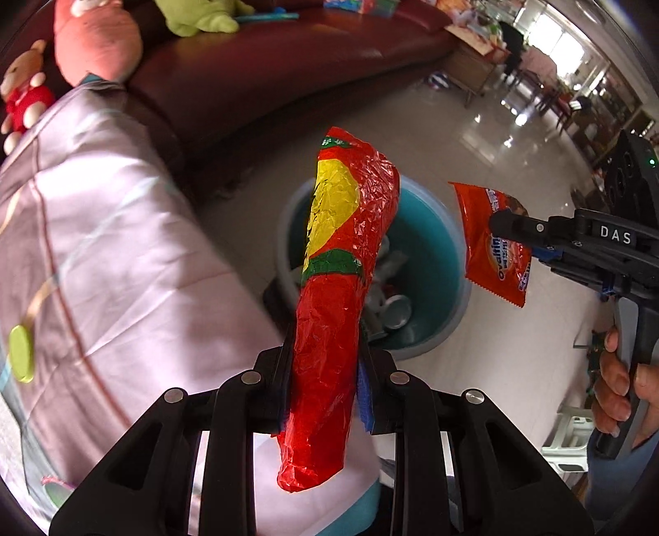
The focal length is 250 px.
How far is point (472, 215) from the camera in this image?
0.150 meters

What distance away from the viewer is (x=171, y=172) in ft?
1.294

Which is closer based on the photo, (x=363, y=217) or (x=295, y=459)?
(x=295, y=459)

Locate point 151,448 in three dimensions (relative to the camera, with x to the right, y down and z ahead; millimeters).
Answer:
(-47, 49, 44)

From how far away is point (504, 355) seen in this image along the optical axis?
70.3 cm

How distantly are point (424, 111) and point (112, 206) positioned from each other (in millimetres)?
1483

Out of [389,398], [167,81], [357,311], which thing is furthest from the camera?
[167,81]

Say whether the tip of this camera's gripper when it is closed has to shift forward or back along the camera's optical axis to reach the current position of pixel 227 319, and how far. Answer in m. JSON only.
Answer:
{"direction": "forward", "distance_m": 0.026}

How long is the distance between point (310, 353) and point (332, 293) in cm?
2.3

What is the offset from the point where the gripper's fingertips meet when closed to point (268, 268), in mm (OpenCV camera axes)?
(-144, -34, 547)

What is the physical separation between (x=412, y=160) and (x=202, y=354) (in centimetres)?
105.1

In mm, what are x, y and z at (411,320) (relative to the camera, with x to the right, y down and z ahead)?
(130, 76, 347)

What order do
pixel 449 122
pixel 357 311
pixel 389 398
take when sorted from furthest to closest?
1. pixel 449 122
2. pixel 357 311
3. pixel 389 398

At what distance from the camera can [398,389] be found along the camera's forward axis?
6.9 centimetres

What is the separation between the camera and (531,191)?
1.111 m

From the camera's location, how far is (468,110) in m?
1.307

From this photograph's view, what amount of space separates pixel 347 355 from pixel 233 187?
2.483ft

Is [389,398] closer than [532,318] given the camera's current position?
Yes

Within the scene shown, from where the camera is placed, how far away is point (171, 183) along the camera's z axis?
0.203 m

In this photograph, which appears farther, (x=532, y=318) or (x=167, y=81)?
(x=532, y=318)

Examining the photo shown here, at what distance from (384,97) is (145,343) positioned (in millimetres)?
1447

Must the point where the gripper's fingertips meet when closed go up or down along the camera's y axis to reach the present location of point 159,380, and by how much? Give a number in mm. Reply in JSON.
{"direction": "down", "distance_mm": 38}

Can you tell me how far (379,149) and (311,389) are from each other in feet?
3.359

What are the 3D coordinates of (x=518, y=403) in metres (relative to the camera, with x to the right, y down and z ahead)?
(0.751, 0.518, 0.644)

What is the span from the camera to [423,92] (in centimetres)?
124.5

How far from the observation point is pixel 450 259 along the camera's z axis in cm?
30.1

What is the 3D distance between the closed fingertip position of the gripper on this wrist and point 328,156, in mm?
97
